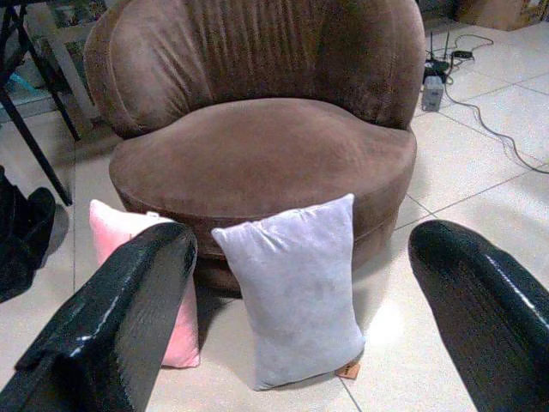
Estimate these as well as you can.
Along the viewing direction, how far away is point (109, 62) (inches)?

About 35.4 in.

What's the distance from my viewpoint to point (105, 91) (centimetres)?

Around 90.6 cm.

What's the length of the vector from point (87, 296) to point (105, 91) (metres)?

About 0.988 m, straight-line.

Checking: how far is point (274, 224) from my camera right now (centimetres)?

I'd say 66.0 cm.

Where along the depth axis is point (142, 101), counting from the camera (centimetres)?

95.0 cm or so.

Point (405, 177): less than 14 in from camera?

no

